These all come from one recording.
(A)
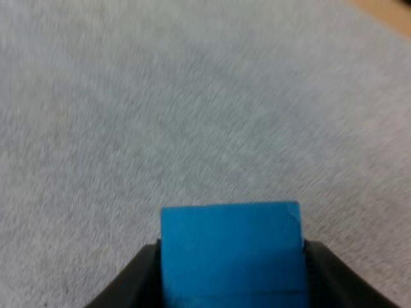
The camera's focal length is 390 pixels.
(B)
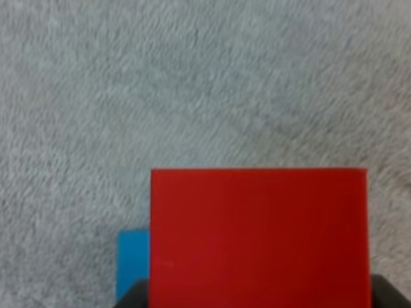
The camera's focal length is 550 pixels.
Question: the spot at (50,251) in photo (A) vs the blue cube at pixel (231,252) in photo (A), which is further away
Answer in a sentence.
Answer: Depth comparison of the spot at (50,251) in photo (A) and the blue cube at pixel (231,252) in photo (A): the farther is the spot at (50,251) in photo (A).

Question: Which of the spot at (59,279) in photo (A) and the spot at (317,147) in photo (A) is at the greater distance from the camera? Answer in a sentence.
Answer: Ranking the spot at (59,279) in photo (A) and the spot at (317,147) in photo (A) by depth, the farther comes out as the spot at (317,147) in photo (A).

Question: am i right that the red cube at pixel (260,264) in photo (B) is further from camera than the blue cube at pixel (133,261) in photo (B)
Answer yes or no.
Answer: no

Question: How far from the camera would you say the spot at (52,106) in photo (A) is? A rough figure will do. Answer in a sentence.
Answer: The distance from the camera to the spot at (52,106) in photo (A) is 0.32 m.

